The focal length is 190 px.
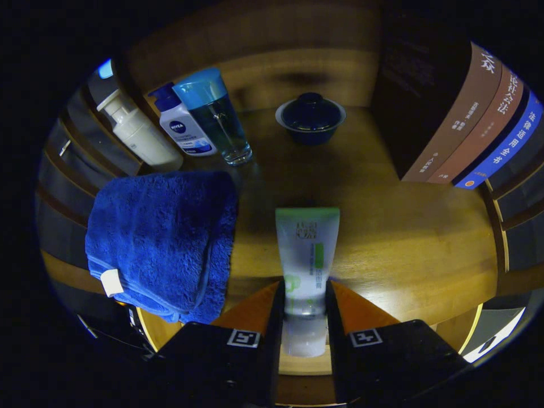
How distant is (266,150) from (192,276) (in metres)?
0.181

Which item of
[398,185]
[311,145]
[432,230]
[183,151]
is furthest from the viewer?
[183,151]

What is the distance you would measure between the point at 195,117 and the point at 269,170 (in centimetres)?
10.8

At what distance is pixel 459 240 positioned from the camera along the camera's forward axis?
0.120 meters

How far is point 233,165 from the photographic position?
22.5 centimetres

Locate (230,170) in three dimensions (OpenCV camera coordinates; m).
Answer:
(-0.053, -0.048, 0.225)

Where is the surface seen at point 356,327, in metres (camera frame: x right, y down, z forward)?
(0.038, 0.070, 0.064)

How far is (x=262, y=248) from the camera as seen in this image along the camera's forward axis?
17.4cm

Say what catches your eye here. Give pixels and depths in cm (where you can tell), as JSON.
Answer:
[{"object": "wooden countertop", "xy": [404, 237], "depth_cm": 14.3}, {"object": "white pump bottle", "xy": [137, 133]}, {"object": "clear blue-capped bottle", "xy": [217, 113]}, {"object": "folded blue towel", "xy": [166, 241], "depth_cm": 13.0}, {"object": "dark lidded bowl", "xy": [311, 118], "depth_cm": 16.3}]

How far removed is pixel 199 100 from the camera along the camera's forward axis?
0.397ft

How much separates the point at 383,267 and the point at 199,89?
0.233 m

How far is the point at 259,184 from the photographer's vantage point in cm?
20.6

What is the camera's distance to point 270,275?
6.32 inches

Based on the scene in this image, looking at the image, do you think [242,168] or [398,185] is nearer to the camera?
[398,185]

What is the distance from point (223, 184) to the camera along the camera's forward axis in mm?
171

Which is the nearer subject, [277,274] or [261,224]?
[277,274]

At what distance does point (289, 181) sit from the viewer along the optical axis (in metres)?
0.199

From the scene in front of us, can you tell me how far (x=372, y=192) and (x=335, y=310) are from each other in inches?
5.45
